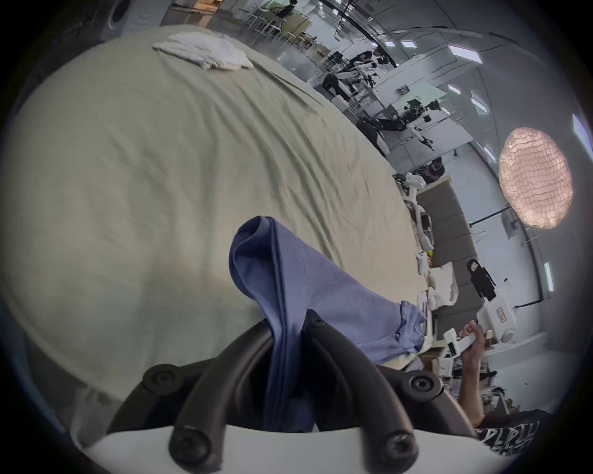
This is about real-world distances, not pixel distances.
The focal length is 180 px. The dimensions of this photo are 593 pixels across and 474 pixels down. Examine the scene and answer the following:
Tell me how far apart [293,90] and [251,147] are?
0.476 meters

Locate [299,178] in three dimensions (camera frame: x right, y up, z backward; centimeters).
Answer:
(0.5, 12.1, -34.5)

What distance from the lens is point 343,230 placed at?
15.31 inches

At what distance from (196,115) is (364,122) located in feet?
9.243

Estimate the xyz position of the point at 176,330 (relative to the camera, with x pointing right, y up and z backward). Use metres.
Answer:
(-0.129, -0.100, -0.141)

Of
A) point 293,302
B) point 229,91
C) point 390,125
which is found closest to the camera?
point 293,302

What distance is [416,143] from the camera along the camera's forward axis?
8.226ft

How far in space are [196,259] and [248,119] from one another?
0.308 m

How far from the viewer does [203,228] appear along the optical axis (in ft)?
0.651

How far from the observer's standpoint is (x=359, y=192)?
521 mm

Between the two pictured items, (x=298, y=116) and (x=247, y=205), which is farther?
(x=298, y=116)

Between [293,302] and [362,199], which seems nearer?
[293,302]

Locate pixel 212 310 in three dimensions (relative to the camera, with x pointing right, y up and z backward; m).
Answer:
(-0.096, -0.083, -0.175)

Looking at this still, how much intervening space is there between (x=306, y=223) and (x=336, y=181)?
7.89 inches

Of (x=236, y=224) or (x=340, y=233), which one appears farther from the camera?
(x=340, y=233)

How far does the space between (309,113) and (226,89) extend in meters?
0.310

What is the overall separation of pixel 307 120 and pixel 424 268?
0.925 metres

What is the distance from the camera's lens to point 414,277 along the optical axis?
2.189 ft

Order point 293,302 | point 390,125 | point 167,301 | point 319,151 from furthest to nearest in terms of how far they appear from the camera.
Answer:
point 390,125 > point 319,151 > point 167,301 > point 293,302

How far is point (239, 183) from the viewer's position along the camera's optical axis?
0.828ft

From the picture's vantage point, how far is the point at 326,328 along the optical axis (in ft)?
0.271

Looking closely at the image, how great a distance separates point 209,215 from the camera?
0.683 ft

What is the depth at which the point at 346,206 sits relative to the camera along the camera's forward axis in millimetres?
432
